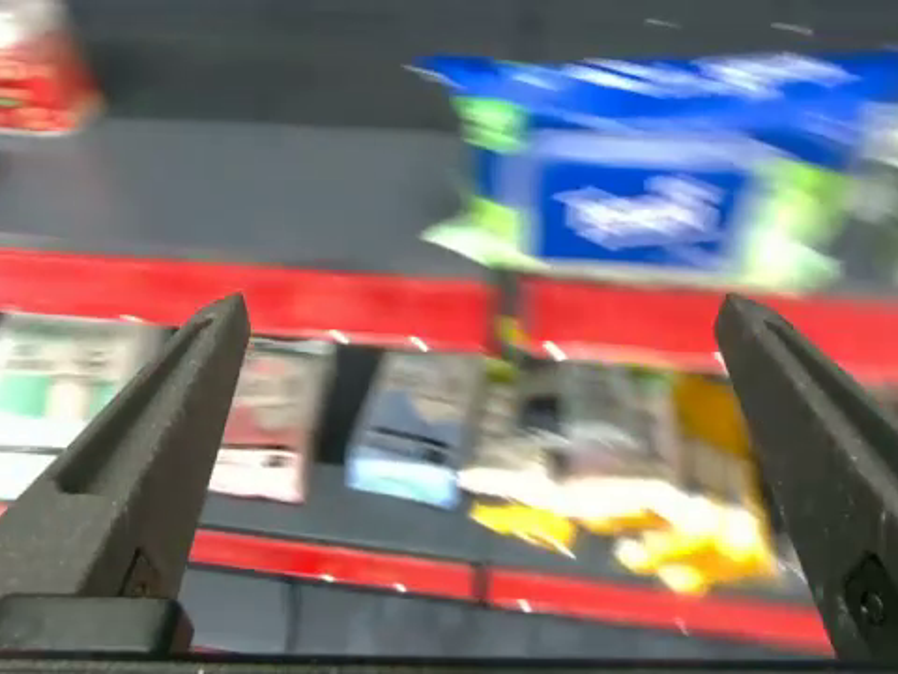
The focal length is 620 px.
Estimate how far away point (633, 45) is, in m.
0.53
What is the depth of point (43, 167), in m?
0.42
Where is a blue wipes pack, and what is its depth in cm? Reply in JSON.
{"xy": [661, 165], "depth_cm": 26.2}
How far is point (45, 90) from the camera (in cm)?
42.5
